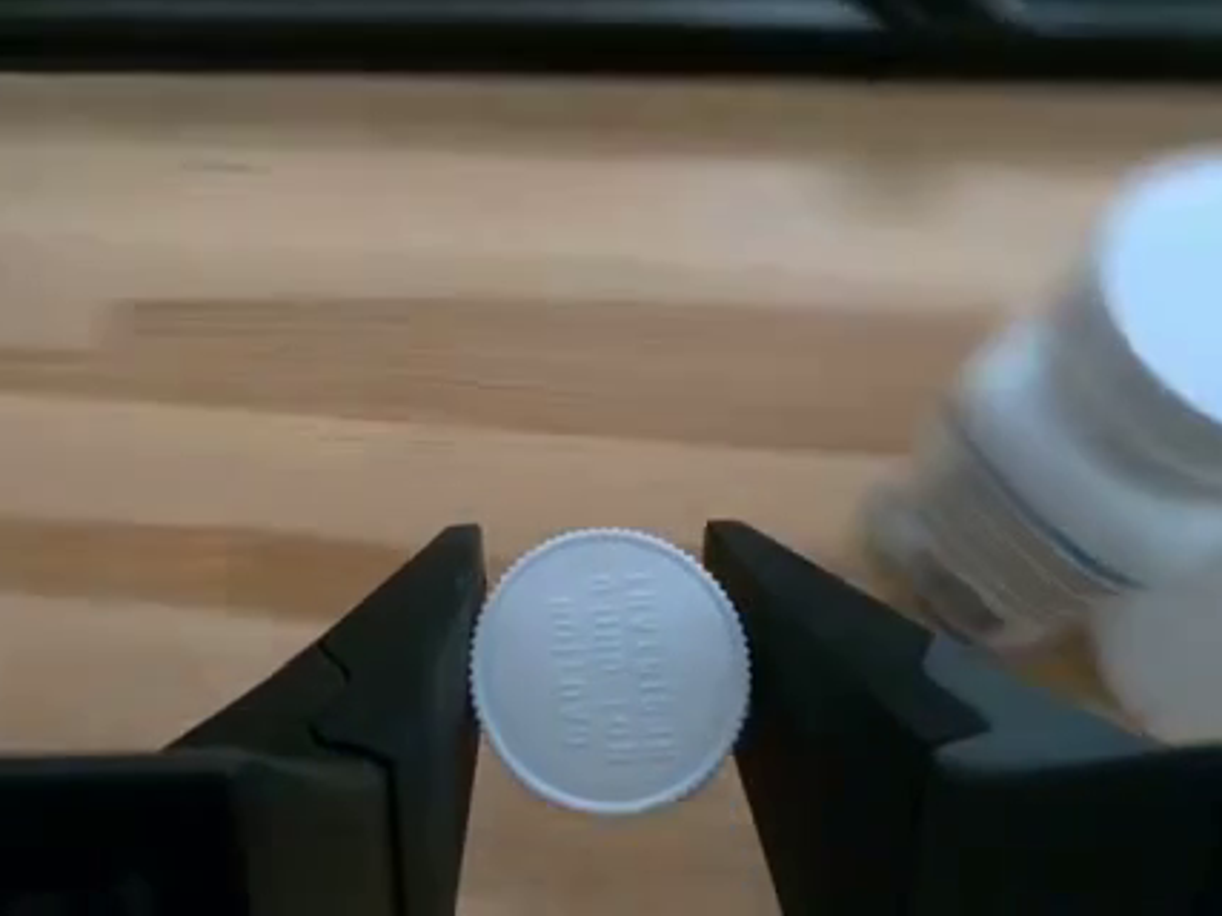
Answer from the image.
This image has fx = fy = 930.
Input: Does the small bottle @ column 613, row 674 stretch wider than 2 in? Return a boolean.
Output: false
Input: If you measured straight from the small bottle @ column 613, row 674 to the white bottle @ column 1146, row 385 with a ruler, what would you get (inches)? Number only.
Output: 2.7
